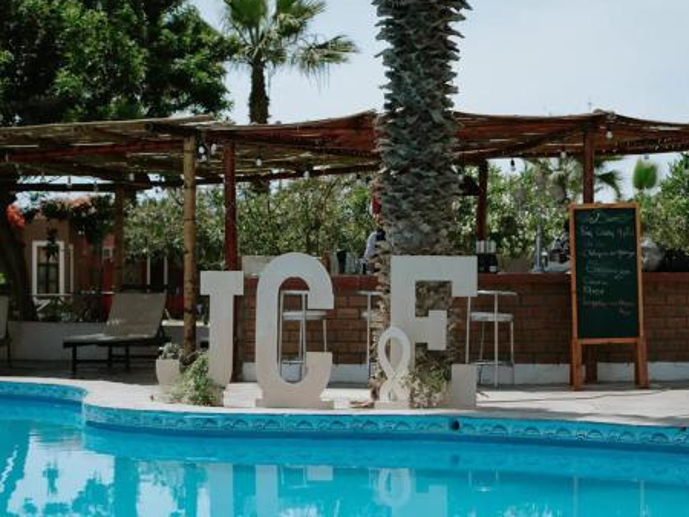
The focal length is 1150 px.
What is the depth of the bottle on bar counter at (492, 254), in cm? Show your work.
Edge pixels: (491, 239), (491, 273)
Actual size ≈ 39.4 cm
Size in pixels = 273 - 239 = 34 px
Depth = focal length · actual size / size in pixels = 1150 · 39.4 / 34 = 1332.6 cm
